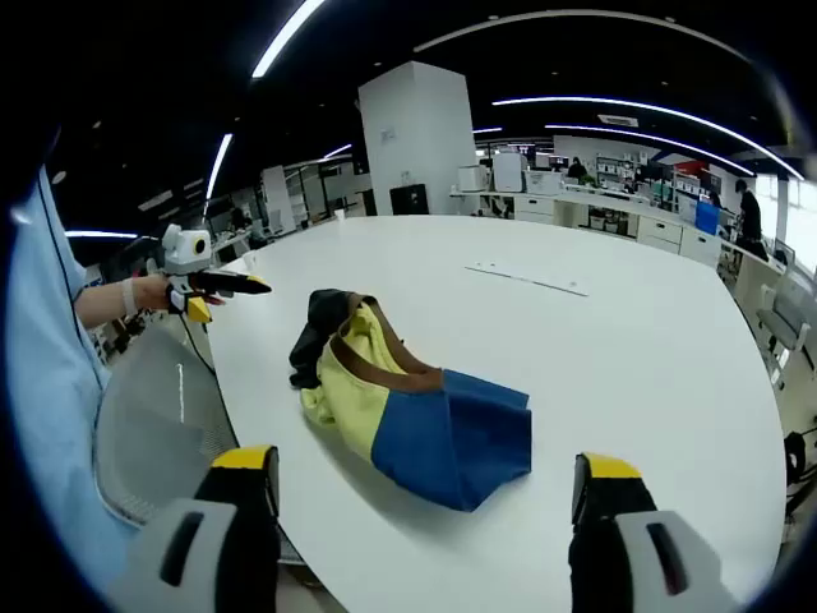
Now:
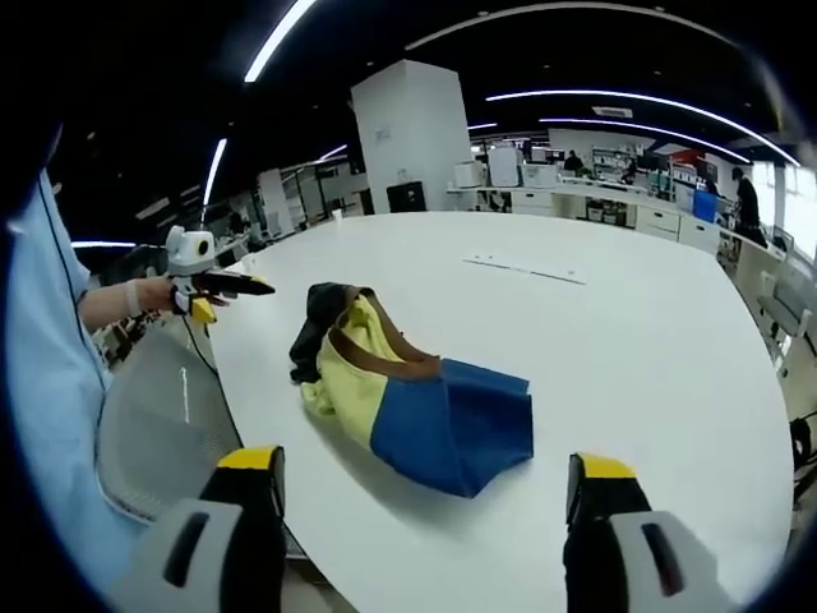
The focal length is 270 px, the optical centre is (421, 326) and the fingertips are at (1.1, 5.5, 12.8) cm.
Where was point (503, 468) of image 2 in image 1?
[502, 482]
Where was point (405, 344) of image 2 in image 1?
[407, 354]
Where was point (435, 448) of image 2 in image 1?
[436, 462]
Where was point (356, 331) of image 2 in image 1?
[358, 340]
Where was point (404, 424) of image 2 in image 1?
[405, 437]
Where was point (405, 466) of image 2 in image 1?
[406, 479]
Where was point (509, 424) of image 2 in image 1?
[509, 438]
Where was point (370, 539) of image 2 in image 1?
[370, 549]
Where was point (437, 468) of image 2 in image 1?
[437, 481]
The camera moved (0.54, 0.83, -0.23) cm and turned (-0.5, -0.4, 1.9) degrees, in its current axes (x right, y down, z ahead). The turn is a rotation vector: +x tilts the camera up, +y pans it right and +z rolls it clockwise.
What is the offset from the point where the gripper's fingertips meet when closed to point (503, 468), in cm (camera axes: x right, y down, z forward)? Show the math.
Match in image 1: (502, 482)
Lens distortion: too large to triangulate
Estimated depth ≈ 18.1 cm
Right of the camera ≈ 6.3 cm
Down from the camera ≈ 10.9 cm
From the fingertips = (right, down, depth) − fingertips = (6.3, 10.9, 18.1) − (1.1, 5.5, 12.8) = (5.2, 5.4, 5.3) cm
Between the fingers? no
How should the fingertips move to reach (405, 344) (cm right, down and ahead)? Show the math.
Match in image 1: (407, 354)
Lens distortion: small
Without the rotation = (407, 354) rotated by (0.5, 0.4, -1.9) degrees = (410, 352)
Parallax in y = 352 − 344 = 8 px, too small to triangulate
Estimated depth ≈ 26.4 cm
Right of the camera = (x − centre x) × depth ÷ focal length = (405 − 421) × 26.4 ÷ 270 = -1.6 cm
Down from the camera = (y − centre y) × depth ÷ focal length = (344 − 326) × 26.4 ÷ 270 = 1.8 cm
From the fingertips = (right, down, depth) − fingertips = (-1.6, 1.8, 26.4) − (1.1, 5.5, 12.8) = (-2.7, -3.7, 13.6) cm
Between the fingers? no
